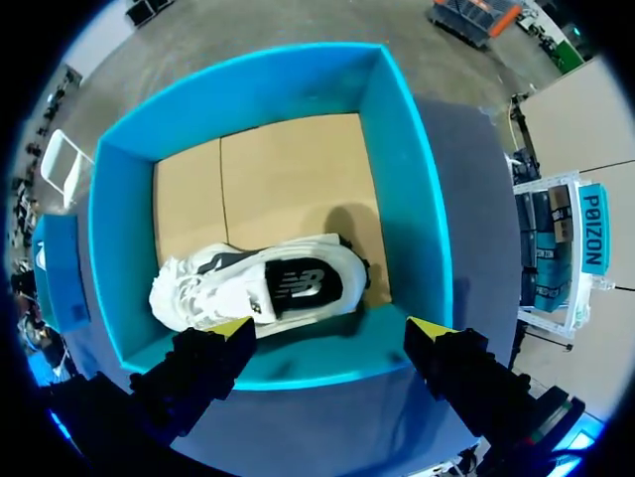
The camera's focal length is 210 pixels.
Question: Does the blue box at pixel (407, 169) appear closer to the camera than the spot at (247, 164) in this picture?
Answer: Yes.

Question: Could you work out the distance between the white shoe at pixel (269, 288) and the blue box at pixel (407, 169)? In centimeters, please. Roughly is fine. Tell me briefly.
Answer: They're about 16 cm apart.

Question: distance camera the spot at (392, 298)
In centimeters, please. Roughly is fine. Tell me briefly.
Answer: That's 28 cm.

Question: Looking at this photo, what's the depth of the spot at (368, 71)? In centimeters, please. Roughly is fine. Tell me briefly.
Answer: Roughly 17 cm from the viewpoint.

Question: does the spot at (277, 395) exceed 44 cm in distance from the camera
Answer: No.

